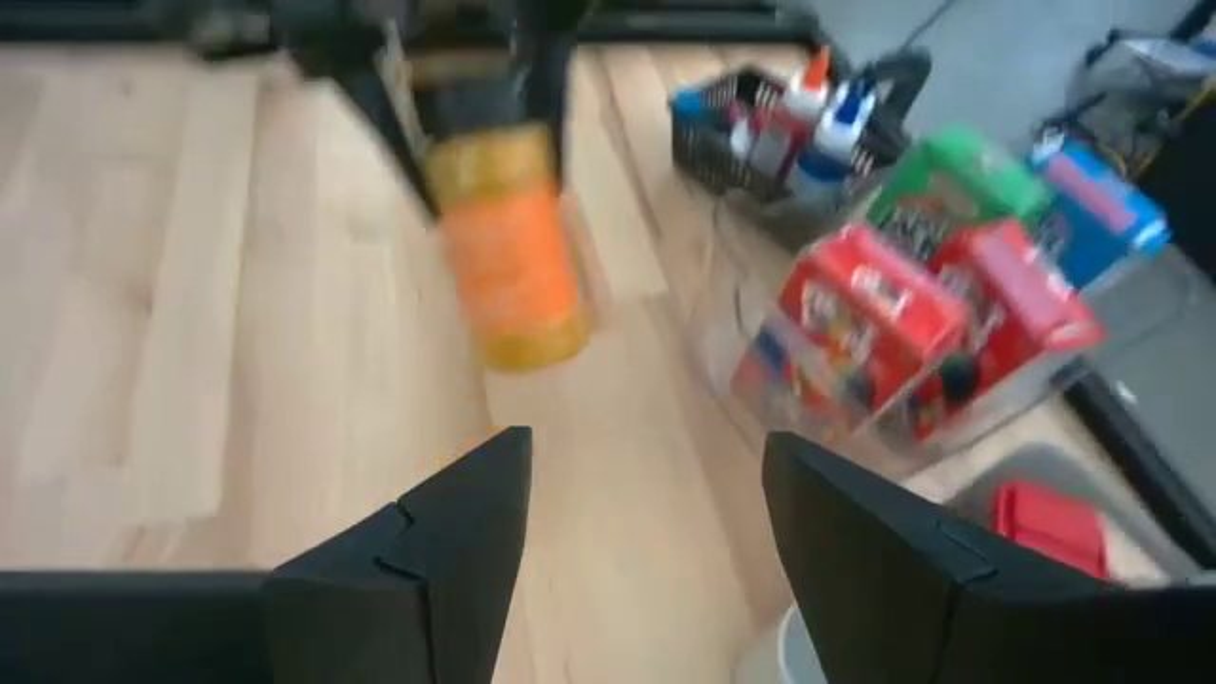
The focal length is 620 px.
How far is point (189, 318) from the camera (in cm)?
36.1
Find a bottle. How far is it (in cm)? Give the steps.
Position in the image: (491, 173)
Edges: (470, 76), (534, 367)
Apparent size = sqrt((534 - 470)^2 + (367 - 76)^2) = 298 px
Real size ≈ 10.7 cm
Depth = focal length * real size / apparent size = 620 * 10.7 / 298 = 22.3 cm
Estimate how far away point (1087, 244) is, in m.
0.346
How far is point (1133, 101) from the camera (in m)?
2.494
